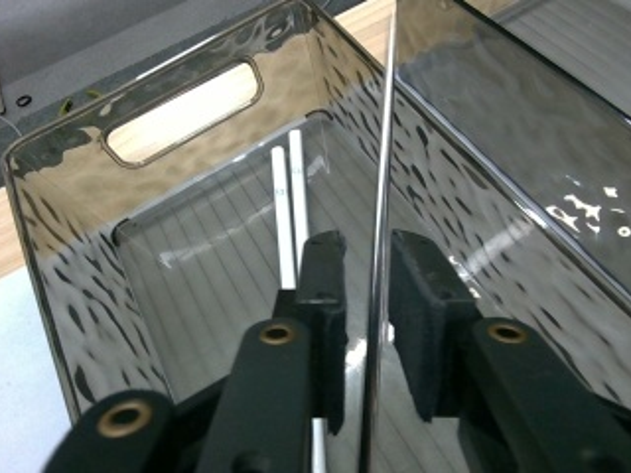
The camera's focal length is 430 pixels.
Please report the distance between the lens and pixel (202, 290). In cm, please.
I'd estimate 22.3 centimetres.
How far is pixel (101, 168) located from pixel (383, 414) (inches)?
About 7.1 inches apart.
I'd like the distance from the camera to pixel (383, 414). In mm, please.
It's about 181 millimetres away.
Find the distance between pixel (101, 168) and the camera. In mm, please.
219 millimetres.
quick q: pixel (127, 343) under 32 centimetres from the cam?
Yes
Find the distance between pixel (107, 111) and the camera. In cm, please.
Somewhere near 19.7 centimetres.
